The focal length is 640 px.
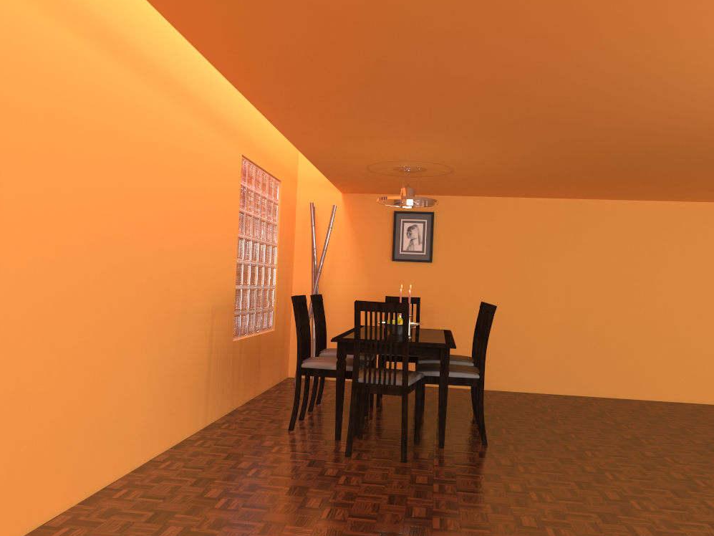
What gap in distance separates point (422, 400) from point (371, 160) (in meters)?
1.74

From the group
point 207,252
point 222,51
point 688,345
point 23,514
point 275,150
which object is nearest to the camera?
point 23,514

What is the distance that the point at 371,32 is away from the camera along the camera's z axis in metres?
2.09

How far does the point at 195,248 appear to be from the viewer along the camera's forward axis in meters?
3.49

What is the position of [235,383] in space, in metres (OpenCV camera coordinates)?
(-0.82, 0.78, 4.30)

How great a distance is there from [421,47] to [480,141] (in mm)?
1441

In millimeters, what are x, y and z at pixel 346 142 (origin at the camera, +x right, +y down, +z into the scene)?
(-59, -739, 3732)

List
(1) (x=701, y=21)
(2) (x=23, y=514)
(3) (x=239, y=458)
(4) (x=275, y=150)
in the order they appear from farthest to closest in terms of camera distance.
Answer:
(4) (x=275, y=150) > (3) (x=239, y=458) > (2) (x=23, y=514) > (1) (x=701, y=21)

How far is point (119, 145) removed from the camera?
104 inches

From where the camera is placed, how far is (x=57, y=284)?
224 cm

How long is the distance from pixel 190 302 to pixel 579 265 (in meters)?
3.55

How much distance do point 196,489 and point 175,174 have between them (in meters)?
1.52

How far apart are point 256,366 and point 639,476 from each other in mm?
2729

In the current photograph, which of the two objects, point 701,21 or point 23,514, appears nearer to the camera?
point 701,21

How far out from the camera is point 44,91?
6.96 ft

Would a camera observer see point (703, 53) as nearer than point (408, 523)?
Yes

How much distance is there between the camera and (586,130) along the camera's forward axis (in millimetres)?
3239

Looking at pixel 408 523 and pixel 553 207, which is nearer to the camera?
pixel 408 523

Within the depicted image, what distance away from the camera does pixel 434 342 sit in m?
3.59

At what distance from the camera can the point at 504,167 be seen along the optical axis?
4.29 meters

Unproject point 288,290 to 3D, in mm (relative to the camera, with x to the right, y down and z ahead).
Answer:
(-615, 204, 5734)

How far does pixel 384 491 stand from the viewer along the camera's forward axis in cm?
273

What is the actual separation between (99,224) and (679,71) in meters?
2.27
